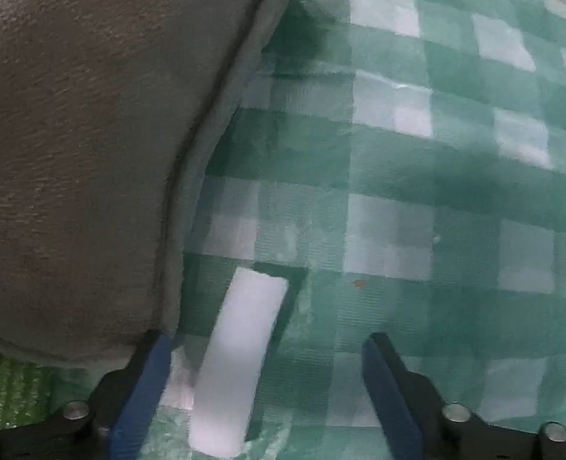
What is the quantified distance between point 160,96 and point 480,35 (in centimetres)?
16.8

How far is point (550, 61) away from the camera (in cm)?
15.8

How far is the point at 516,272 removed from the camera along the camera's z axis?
141 mm

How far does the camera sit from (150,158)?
0.10m

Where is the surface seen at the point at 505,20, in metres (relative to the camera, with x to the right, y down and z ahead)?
(0.130, -0.122, 0.160)

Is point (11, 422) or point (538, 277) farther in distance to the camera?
point (538, 277)

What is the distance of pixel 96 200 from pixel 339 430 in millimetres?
121

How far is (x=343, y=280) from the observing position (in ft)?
0.45

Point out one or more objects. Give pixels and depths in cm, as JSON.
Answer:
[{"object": "big grey plush cushion", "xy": [83, 97], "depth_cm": 7.6}, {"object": "small white foam block", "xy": [242, 362], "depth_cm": 12.4}]

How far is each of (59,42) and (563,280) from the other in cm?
21.5

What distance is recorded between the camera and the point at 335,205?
0.465ft

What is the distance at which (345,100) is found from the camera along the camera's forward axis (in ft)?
0.49

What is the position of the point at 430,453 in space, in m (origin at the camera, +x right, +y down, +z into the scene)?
(0.032, 0.047, 0.064)

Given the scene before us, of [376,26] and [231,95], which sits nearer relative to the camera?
[231,95]

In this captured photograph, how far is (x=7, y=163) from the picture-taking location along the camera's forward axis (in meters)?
0.07

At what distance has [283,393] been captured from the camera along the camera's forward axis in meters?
0.13

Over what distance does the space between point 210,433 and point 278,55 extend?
6.14 inches

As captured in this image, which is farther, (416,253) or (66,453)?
(416,253)
